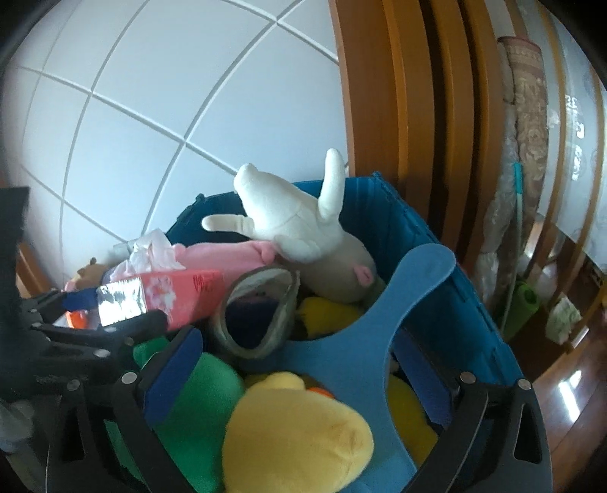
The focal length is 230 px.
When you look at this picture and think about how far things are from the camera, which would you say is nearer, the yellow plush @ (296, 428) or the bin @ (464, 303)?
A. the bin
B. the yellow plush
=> B.
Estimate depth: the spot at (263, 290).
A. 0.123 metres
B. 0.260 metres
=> B.
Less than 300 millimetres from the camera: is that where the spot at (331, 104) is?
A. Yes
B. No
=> B.
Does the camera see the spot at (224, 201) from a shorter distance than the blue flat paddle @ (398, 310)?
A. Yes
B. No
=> B.
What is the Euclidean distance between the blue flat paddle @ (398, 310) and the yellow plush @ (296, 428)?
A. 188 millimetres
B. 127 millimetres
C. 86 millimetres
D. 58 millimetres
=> B.
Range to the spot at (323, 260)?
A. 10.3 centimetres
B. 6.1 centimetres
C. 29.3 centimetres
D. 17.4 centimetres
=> C.
